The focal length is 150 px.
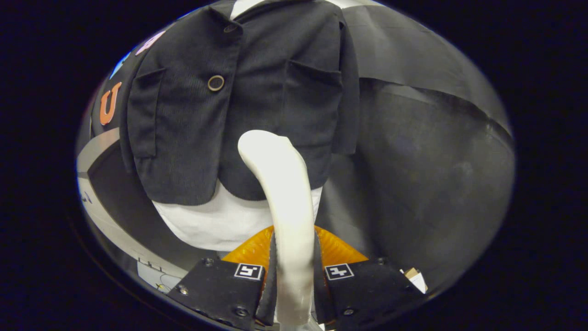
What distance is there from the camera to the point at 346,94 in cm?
18.3

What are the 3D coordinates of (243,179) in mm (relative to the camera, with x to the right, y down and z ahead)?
(-66, 15, 169)

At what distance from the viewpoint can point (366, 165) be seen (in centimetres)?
43.1

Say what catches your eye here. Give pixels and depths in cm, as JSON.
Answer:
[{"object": "black short-sleeved jacket", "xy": [192, 115], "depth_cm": 11.6}, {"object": "round button", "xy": [216, 82], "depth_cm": 11.1}, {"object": "white garment steamer", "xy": [280, 184], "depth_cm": 11.7}]

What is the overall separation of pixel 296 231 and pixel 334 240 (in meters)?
0.03

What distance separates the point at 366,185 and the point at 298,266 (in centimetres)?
41.4

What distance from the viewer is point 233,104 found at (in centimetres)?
13.4

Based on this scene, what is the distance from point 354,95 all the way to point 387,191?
0.33 meters

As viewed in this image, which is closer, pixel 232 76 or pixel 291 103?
pixel 232 76

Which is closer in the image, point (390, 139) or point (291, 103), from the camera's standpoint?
point (291, 103)

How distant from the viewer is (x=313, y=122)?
0.17 meters

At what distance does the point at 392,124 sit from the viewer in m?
0.33

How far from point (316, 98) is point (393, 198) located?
0.37 meters

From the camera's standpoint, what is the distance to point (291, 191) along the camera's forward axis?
0.12 m

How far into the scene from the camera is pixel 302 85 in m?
0.15

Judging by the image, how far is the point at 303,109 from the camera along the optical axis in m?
0.16

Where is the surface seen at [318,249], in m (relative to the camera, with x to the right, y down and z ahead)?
(0.015, 0.069, 0.094)

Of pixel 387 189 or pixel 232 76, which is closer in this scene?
pixel 232 76
